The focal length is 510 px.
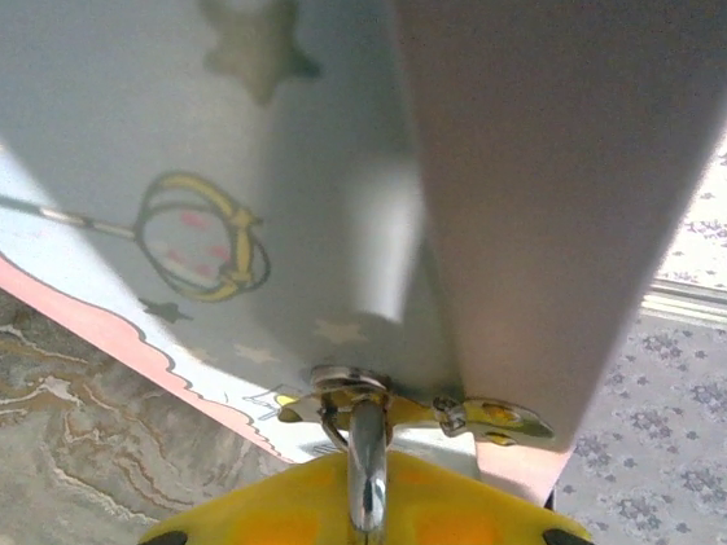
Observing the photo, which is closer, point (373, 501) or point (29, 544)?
point (373, 501)

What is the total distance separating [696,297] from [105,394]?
0.804 m

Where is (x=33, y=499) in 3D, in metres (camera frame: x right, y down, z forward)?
(-0.070, 0.048, 0.103)

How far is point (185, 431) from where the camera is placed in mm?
146

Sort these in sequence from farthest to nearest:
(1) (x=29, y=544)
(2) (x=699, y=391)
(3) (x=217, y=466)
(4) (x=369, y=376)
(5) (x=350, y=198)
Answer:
(2) (x=699, y=391), (3) (x=217, y=466), (1) (x=29, y=544), (4) (x=369, y=376), (5) (x=350, y=198)

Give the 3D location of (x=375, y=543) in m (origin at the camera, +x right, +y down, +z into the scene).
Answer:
(0.001, 0.032, 0.059)

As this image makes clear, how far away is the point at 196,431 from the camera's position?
0.493 feet

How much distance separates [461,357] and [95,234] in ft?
0.154

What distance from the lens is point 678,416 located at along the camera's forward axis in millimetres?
666

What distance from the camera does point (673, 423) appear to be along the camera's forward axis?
0.663 meters

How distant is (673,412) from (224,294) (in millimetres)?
764

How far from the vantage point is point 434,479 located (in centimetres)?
7.5

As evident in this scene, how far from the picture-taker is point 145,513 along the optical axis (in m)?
0.137

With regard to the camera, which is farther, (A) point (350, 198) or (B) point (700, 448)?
(B) point (700, 448)

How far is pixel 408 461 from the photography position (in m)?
0.083

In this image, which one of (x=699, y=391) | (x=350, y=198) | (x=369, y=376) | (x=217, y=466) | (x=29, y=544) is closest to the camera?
(x=350, y=198)

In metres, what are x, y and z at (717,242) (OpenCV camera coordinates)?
(0.442, -0.037, 0.640)

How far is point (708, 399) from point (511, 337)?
2.523 feet

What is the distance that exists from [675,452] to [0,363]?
754 millimetres

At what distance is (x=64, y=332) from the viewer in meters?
0.103

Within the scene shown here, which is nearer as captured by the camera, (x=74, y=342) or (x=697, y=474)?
(x=74, y=342)

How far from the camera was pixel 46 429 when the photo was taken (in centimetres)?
10.3

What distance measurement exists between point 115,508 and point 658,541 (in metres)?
0.681
